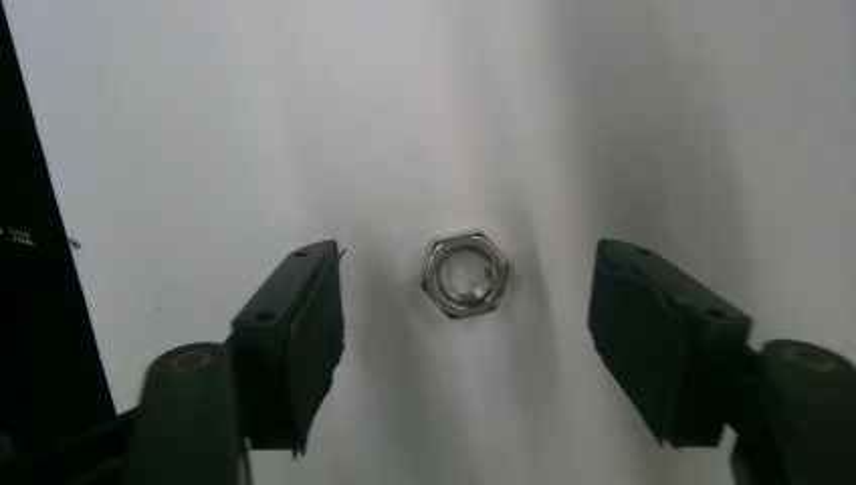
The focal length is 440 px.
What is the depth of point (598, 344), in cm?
9.3
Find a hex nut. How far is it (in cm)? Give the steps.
Pixel: (465, 306)
Endpoints: (422, 285), (509, 266)
Size in pixels = sqrt((509 - 422)**2 + (285 - 266)**2) = 89 px
True size ~ 2.4 cm
Distance from the camera = focal length * true size / size in pixels = 440 * 2.4 / 89 = 11.9 cm
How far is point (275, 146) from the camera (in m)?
0.118
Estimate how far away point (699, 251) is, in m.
0.123
